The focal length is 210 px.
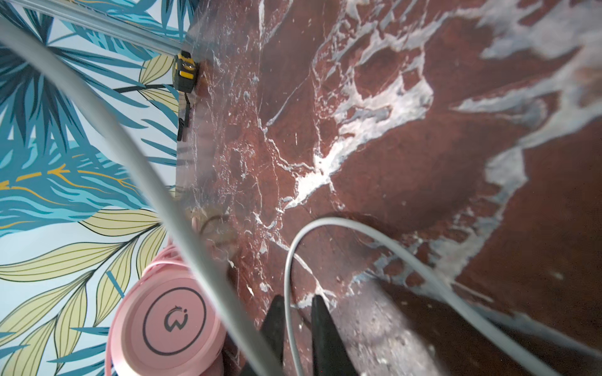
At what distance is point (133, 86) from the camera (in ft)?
1.86

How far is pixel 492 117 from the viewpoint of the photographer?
70mm

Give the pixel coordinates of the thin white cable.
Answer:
(325, 224)

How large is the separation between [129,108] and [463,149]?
723mm

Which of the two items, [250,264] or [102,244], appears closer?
[250,264]

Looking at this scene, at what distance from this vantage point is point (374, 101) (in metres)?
0.10

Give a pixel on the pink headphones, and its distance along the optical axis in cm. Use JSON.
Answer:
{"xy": [172, 322], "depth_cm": 19.9}

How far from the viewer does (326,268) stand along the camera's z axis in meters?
0.13

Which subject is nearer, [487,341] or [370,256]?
[487,341]

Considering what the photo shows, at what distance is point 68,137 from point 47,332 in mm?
433

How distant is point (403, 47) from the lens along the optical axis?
9.3 centimetres

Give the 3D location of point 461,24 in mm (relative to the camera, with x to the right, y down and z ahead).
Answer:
(60, -54, 77)

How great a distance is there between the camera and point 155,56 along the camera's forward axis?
0.59 meters

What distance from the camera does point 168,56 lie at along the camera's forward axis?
2.006 feet

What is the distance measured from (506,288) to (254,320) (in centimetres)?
18.9

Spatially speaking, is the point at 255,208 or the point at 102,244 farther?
the point at 102,244

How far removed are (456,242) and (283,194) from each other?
112 millimetres

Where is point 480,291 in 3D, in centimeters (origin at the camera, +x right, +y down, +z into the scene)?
(6.2, 3.4, 7.1)

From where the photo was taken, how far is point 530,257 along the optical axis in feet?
0.20
